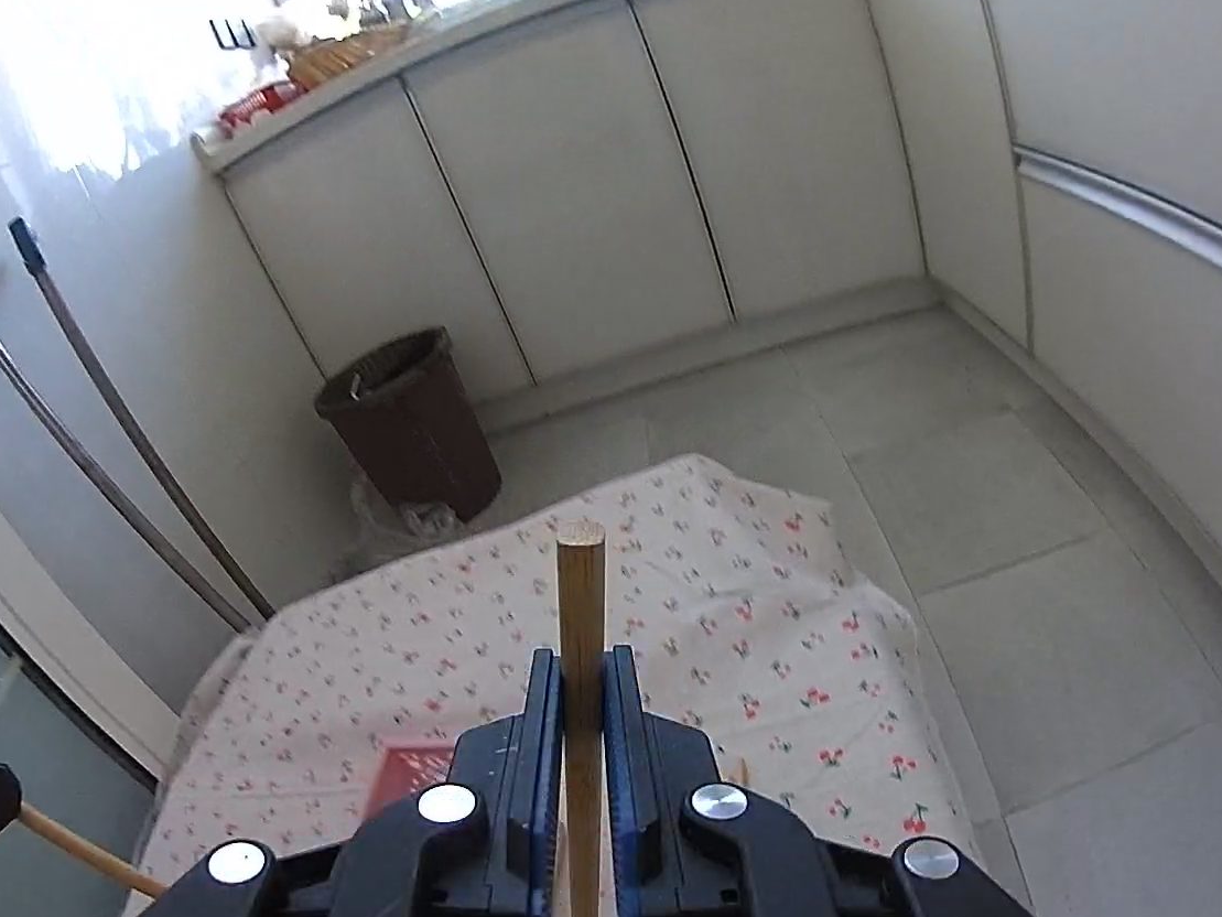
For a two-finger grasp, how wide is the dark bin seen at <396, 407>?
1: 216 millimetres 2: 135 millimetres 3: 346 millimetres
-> 1
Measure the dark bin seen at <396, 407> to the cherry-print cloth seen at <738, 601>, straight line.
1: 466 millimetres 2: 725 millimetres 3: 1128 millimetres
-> 2
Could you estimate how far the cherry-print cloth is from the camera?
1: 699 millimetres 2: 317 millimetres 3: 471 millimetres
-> 3
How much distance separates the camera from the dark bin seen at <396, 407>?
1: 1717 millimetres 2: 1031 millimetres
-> 2
